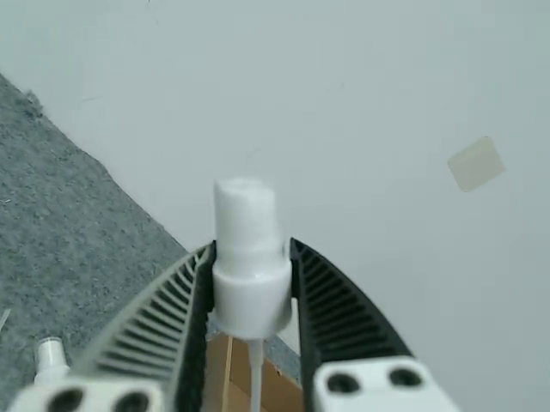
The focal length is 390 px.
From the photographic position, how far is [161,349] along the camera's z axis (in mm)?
86

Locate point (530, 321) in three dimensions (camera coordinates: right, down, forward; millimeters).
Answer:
(415, 181, 629)

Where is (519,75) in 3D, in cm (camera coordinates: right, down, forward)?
(32.5, -17.9, 51.6)

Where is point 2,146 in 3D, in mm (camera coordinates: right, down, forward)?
(-281, -65, 401)

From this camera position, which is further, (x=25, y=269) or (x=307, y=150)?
(x=307, y=150)

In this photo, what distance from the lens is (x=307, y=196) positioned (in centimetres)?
55.5

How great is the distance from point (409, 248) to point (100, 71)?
488mm

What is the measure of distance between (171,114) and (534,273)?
1.904 feet

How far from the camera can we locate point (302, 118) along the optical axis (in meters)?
0.525

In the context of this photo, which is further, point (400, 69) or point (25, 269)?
point (400, 69)

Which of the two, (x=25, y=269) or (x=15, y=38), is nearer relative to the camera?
(x=25, y=269)

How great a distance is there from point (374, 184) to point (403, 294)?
0.596 feet

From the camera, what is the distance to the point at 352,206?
564 mm

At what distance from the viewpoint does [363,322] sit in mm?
91

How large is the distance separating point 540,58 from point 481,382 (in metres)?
0.527

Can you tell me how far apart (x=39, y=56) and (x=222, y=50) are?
8.84 inches

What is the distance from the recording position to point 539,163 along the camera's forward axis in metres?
0.544

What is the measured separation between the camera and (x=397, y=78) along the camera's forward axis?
20.11 inches

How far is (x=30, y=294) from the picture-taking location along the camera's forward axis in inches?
12.29

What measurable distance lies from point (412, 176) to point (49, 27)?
0.504m

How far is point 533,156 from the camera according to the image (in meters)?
0.542
